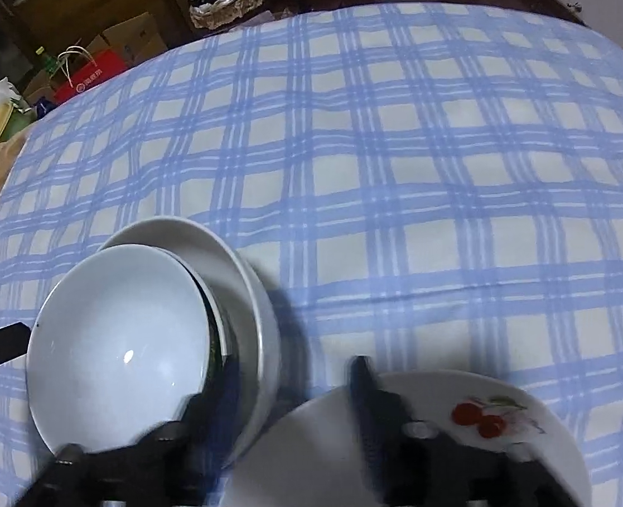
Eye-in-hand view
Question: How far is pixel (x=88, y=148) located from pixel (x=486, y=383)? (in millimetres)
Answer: approximately 408 mm

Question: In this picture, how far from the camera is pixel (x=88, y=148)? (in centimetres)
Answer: approximately 31 cm

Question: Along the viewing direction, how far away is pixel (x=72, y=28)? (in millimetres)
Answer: approximately 922 mm

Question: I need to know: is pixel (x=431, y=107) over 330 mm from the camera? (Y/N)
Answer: N

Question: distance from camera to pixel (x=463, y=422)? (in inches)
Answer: approximately 5 in

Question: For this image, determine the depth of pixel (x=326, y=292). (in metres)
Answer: approximately 0.18 m

